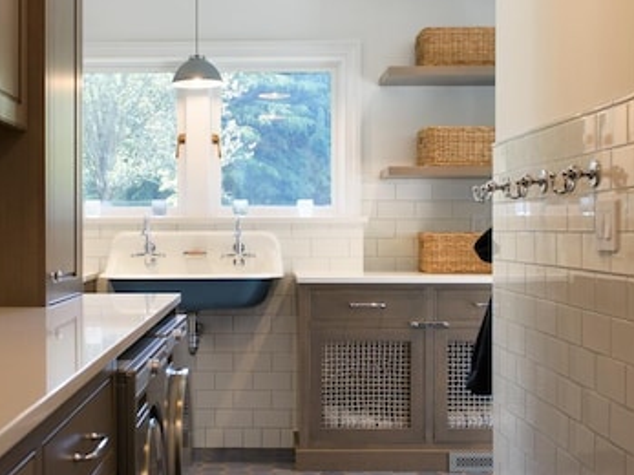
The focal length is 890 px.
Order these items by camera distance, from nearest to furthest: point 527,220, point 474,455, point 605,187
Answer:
point 605,187 → point 527,220 → point 474,455

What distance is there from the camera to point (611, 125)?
77.0 inches

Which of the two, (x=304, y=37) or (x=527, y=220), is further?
(x=304, y=37)

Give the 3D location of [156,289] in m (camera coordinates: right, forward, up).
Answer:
(-0.74, 4.13, -0.24)

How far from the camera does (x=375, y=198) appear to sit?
464 cm

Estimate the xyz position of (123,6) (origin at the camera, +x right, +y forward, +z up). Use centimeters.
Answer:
(-100, 467, 119)

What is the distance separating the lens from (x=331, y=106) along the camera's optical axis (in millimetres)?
4693

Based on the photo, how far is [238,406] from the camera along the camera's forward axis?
4468 millimetres

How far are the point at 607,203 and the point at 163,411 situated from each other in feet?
3.83

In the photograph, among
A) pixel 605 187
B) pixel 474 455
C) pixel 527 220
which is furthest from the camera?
pixel 474 455

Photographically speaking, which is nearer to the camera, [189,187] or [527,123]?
[527,123]

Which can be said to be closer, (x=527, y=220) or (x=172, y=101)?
(x=527, y=220)

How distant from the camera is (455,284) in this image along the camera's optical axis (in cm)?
404

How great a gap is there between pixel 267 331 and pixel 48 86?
7.22 feet

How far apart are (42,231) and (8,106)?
0.37 meters

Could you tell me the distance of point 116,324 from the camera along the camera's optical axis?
213cm

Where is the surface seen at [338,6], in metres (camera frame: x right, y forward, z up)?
(0.11, 4.65, 1.19)

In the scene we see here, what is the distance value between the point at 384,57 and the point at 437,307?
1391 mm

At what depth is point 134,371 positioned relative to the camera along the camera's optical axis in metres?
1.80

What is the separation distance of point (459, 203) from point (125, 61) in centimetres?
188

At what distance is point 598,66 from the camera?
2.03 meters

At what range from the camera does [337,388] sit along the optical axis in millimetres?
4104

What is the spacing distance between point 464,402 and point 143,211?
6.26 feet
